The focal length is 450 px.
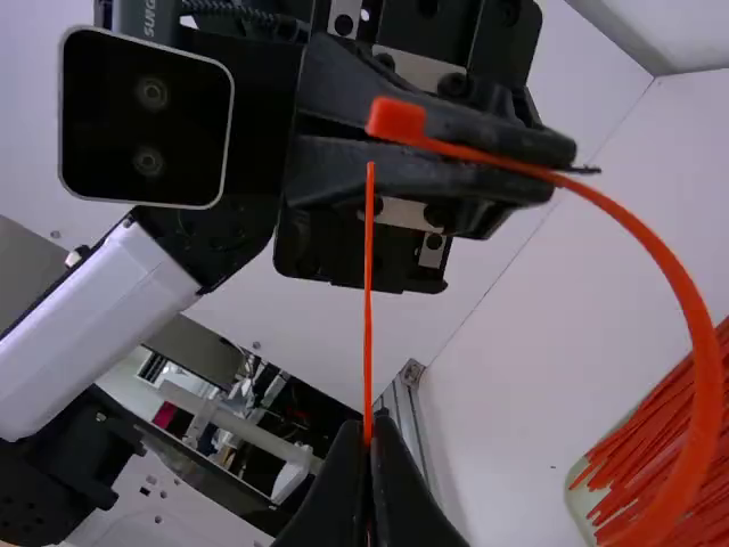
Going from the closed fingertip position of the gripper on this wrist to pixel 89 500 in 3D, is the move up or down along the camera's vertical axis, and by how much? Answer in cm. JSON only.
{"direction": "down", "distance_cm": 11.8}

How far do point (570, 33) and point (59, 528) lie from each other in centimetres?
83.7

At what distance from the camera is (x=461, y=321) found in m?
0.83

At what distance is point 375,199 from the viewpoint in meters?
0.13

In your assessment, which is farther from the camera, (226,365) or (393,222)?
(226,365)

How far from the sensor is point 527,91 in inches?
5.19

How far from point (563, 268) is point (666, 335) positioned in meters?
0.22

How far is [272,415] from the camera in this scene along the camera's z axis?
176.2 centimetres

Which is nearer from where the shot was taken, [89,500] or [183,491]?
[89,500]

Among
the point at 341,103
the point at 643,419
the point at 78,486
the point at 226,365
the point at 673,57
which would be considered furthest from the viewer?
the point at 226,365

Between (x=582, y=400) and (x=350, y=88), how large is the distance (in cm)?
48.5

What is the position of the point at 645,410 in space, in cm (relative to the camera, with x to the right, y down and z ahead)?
(25.5, 12.1, 40.4)

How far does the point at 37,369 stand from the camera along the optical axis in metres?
0.27

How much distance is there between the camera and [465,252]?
30.87 inches

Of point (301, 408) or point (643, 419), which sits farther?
point (301, 408)

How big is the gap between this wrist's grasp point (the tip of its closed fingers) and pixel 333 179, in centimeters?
6.1

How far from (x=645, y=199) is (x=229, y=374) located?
1542mm

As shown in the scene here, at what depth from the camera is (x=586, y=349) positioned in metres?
0.52

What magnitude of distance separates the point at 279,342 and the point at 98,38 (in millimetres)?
752

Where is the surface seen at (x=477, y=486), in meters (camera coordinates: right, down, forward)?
(0.140, 0.259, 0.556)

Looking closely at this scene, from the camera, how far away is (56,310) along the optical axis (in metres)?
0.26

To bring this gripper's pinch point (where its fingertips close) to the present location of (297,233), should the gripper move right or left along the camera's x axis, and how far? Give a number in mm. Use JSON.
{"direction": "left", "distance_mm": 22}

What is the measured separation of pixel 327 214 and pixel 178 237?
0.401 ft

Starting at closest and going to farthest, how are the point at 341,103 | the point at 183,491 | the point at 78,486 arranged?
the point at 341,103
the point at 78,486
the point at 183,491

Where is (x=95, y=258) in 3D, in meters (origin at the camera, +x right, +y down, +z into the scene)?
(-0.151, -0.012, 0.247)

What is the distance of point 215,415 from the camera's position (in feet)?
3.66

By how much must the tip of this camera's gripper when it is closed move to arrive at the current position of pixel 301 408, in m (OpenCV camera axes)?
(-0.265, 0.495, 1.729)
